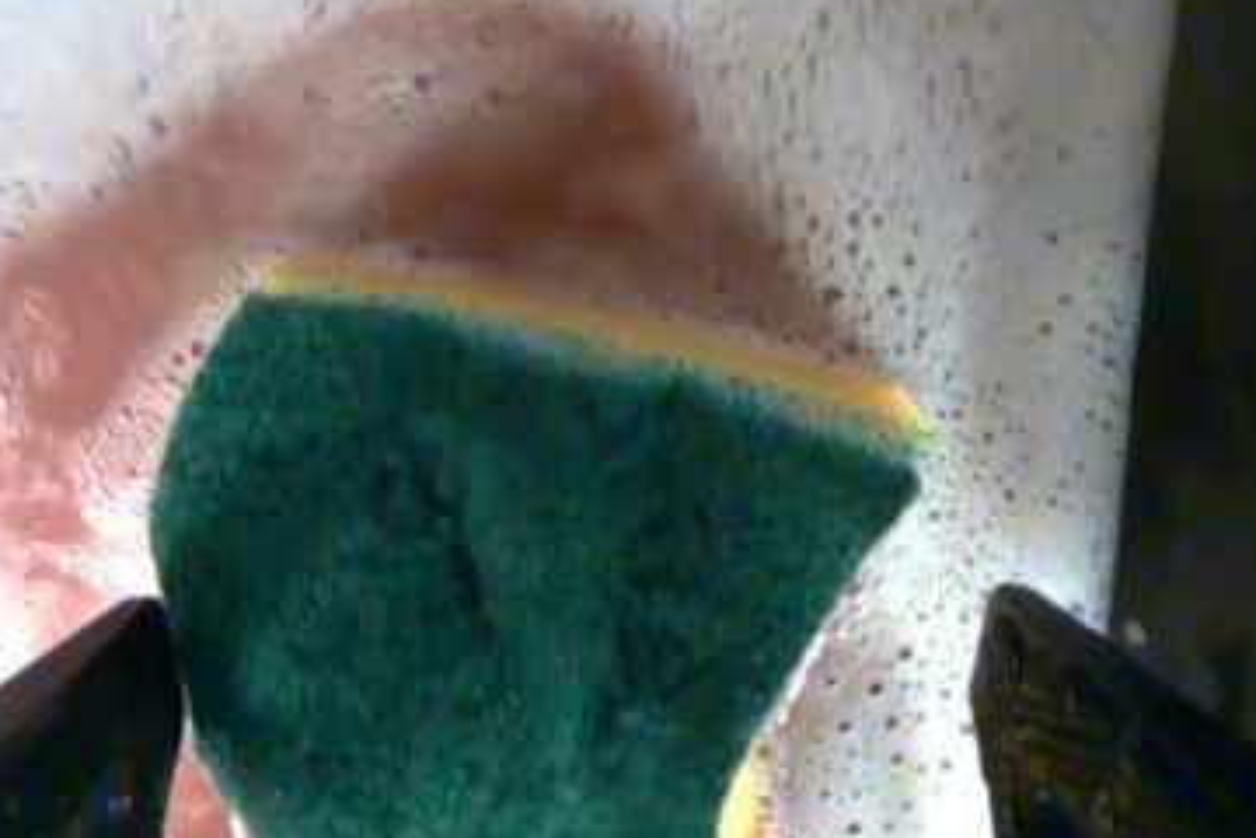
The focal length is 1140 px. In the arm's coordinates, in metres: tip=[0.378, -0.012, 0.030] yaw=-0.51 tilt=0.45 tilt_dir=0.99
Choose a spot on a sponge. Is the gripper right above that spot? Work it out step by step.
Sponge: pixel (525, 508)
Going straight down, the gripper lands at: (572, 634)
Error right in the picture ≈ -0.004 m
Error up in the picture ≈ 0.011 m
Picture right, in the arm's axes = (cos(yaw), sin(yaw)) = (cos(-0.51), sin(-0.51)) = (0.873, -0.488)
Picture up, in the arm's axes = (-sin(yaw), cos(yaw)) = (0.488, 0.873)
Move = error right × picture right + error up × picture up = -0.004 × (0.873, -0.488) + 0.011 × (0.488, 0.873) = (0.002, 0.012) m
Goal = tip + move = (0.378, -0.012) + (0.002, 0.012) = (0.380, 0.000) m
Distance to move = √(0.002² + 0.012²) = 0.012 m
Lined up (within 0.02 m)? 0.012 < 0.02, so yes
